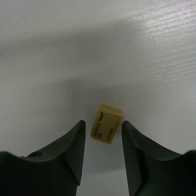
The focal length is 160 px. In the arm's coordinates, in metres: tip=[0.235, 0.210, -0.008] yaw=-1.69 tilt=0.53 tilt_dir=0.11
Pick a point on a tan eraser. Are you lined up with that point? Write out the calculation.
Tan eraser: pixel (105, 124)
Spot straight below the gripper: (103, 124)
Error right in the image ~ 0.003 m
Error up in the image ~ 0.001 m
Image right, in the arm's axes = (cos(yaw), sin(yaw)) = (cos(-1.69), sin(-1.69)) = (-0.119, -0.993)
Image up, in the arm's axes = (-sin(yaw), cos(yaw)) = (0.993, -0.119)
Move = error right * image right + error up * image up = 0.003 * (-0.119, -0.993) + 0.001 * (0.993, -0.119) = (0.001, -0.003) m
New position = tip + move = (0.235, 0.210) + (0.001, -0.003) = (0.236, 0.207) m
Length of the move = sqrt(0.001**2 + (-0.003)**2) = 0.003 m
Lined up (within 0.02 m)? 0.003 < 0.02, so yes
